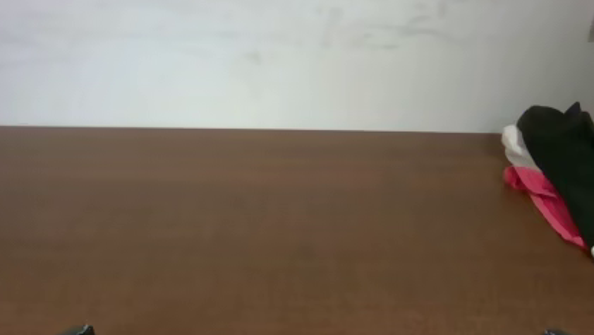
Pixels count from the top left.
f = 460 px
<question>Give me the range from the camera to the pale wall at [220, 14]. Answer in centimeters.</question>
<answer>57.0</answer>
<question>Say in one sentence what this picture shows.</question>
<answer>It shows a nearly empty brown surface against a whitish background, with a crumpled black, white and pinkish-red bundle at the right.</answer>
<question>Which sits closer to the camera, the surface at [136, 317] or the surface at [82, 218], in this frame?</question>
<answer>surface at [136, 317]</answer>
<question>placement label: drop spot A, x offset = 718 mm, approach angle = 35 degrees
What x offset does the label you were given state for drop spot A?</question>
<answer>718 mm</answer>
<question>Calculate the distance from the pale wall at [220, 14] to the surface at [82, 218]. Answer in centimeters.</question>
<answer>28.9</answer>
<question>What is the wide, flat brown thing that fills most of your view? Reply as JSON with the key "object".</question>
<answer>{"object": "tabletop"}</answer>
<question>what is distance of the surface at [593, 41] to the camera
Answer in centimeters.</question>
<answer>56.4</answer>
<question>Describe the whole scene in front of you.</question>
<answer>A mostly bare brown surface stretches across the view, with a pale, slightly smudged background behind it. At the right edge is a small bunch of what looks like fabric in black, white and pinkish red. Small dark tips just show at the bottom edge on the left and right.</answer>
